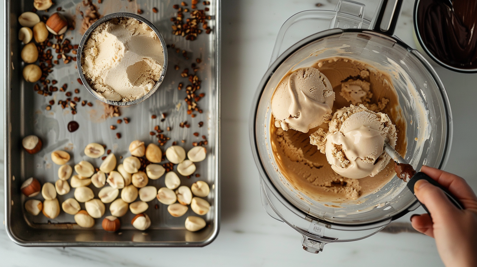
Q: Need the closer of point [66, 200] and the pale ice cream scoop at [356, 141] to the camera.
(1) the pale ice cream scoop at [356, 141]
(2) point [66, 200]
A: 1
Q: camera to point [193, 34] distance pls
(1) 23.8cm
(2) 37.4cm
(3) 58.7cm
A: 2
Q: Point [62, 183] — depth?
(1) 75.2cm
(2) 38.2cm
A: 2
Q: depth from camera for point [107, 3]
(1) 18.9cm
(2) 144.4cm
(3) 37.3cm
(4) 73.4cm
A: 3
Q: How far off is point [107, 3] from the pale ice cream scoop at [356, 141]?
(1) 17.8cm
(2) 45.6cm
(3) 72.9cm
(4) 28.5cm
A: 4
